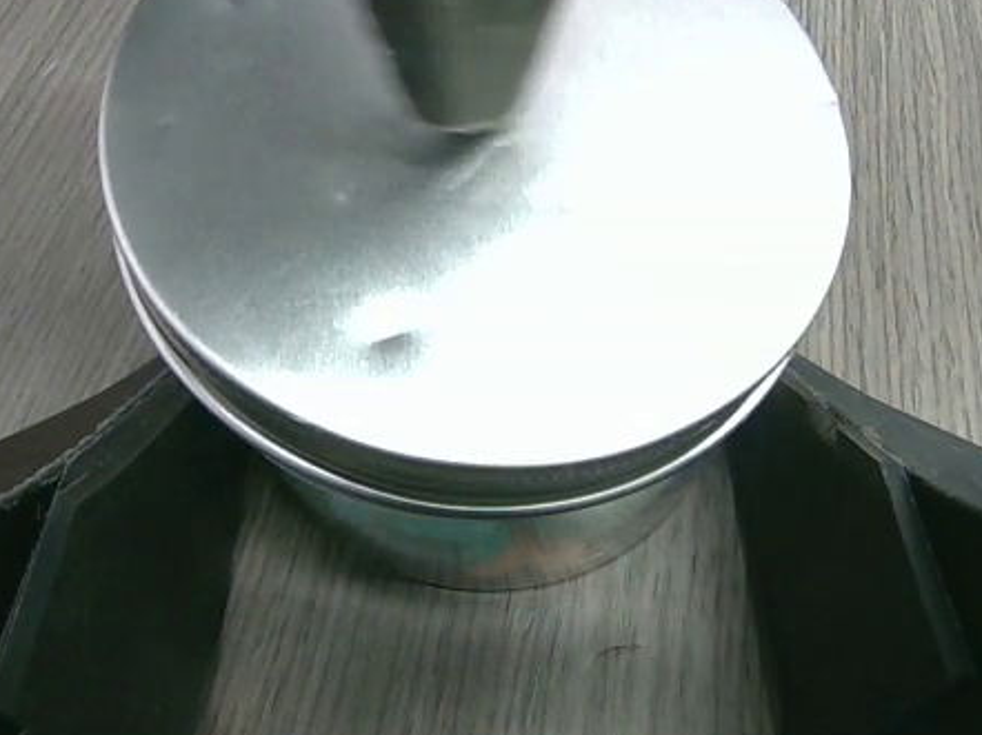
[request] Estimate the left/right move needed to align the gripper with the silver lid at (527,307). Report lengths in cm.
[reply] 0.4cm right
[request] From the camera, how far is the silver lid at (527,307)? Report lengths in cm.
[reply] 8.3cm
